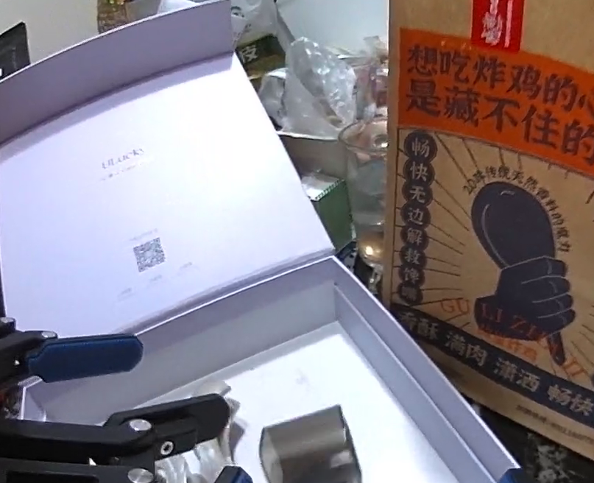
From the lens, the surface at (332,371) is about 27 cm away.
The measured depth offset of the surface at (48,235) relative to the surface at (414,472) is 8 cm.
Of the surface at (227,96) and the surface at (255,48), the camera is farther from the surface at (255,48).
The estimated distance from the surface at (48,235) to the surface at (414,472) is 28 cm.
